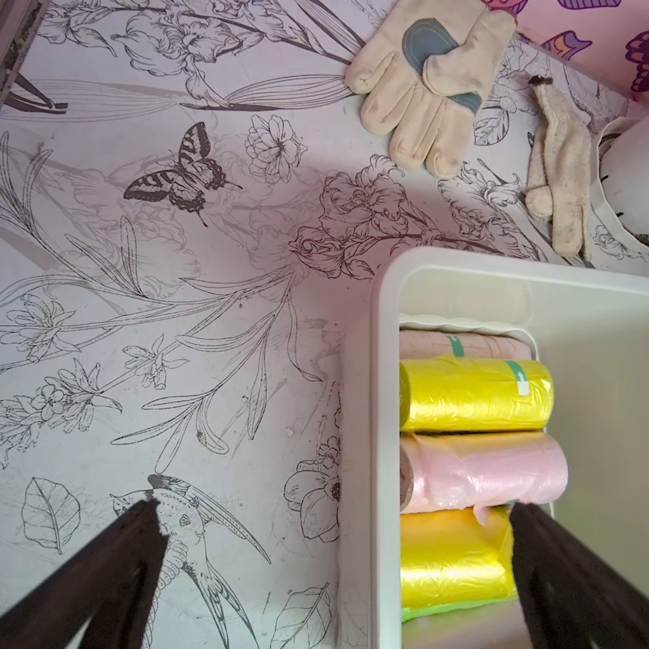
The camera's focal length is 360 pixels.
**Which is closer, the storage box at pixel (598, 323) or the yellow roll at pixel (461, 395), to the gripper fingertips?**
the yellow roll

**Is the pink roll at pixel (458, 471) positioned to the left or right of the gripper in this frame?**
right

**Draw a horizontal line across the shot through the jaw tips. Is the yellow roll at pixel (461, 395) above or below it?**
above

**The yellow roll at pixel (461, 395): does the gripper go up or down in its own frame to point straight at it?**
down

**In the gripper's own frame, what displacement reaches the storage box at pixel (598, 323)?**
0.191 meters to the right, 0.035 meters down, 0.174 meters forward

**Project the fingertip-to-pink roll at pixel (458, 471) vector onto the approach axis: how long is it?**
0.103 meters

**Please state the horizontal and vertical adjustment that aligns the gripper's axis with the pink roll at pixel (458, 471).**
0.076 meters to the right, 0.098 meters down

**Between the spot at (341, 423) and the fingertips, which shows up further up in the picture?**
the spot at (341, 423)

